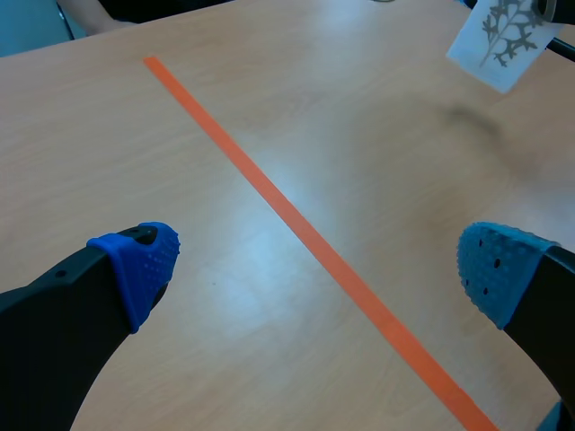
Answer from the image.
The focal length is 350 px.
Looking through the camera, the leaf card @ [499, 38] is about 40 cm away.
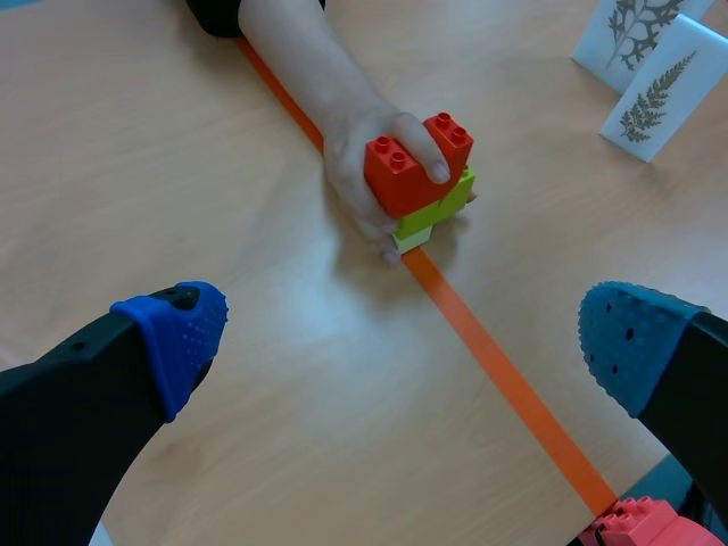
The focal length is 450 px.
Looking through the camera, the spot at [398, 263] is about 35 cm away.
